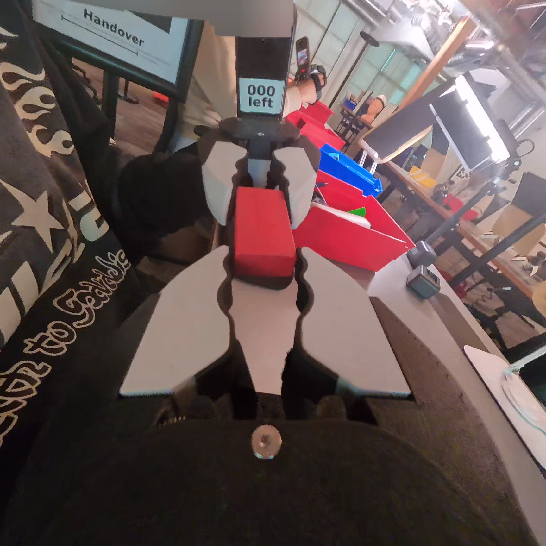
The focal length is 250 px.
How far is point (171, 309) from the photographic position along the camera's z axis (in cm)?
8.6

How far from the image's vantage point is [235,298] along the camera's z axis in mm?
341

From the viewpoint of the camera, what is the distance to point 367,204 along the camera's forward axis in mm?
691

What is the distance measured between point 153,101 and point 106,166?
315.4cm

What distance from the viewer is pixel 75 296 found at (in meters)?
0.237

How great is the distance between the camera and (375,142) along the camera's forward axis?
1.219 meters

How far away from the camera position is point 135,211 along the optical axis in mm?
329

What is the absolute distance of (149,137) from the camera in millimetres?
2119

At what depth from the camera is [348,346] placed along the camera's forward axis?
0.247 feet

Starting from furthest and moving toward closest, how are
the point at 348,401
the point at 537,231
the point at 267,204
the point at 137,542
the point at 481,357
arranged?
the point at 537,231 > the point at 481,357 > the point at 267,204 > the point at 348,401 > the point at 137,542

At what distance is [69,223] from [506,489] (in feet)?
1.038

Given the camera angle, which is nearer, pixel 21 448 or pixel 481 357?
pixel 21 448

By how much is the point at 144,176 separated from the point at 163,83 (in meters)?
0.264

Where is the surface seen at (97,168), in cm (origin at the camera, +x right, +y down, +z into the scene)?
(-21.4, -12.7, 30.0)

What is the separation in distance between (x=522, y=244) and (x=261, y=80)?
2252 mm

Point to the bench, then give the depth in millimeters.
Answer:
(422, 317), 579 millimeters

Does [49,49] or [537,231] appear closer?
[49,49]

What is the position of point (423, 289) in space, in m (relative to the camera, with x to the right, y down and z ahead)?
(0.367, 0.039, 0.634)
